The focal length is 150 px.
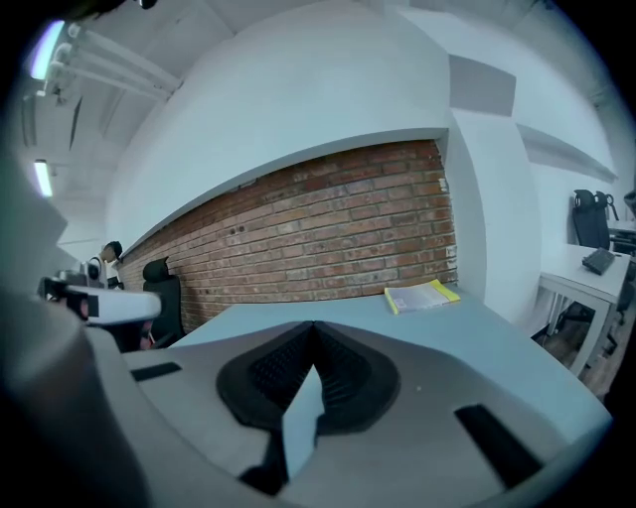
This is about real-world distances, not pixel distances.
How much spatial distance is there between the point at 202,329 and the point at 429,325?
925mm

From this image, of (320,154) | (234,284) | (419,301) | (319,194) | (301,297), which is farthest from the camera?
(234,284)

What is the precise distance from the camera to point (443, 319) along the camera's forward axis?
0.362 metres

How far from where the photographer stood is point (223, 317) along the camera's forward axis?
693 mm

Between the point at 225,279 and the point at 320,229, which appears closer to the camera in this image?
the point at 320,229

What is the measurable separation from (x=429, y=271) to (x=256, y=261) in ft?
2.854

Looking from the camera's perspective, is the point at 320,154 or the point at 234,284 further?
the point at 234,284

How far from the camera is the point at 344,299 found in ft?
2.287

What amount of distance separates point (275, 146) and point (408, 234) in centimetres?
68.4

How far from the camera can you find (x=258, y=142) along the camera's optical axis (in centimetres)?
55.6

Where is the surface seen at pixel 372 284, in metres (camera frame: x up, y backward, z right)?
(-0.154, -0.662, 0.254)

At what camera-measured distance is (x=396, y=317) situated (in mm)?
461

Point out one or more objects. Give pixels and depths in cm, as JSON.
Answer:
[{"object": "yellow-edged booklet", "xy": [422, 297], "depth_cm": 50.1}]

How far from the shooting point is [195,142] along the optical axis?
2.112 feet

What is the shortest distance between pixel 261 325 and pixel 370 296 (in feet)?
1.649

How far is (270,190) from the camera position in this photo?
28.21 inches

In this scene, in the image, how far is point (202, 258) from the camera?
902 mm

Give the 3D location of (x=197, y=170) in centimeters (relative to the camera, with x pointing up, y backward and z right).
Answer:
(46.2, -65.9, -68.2)
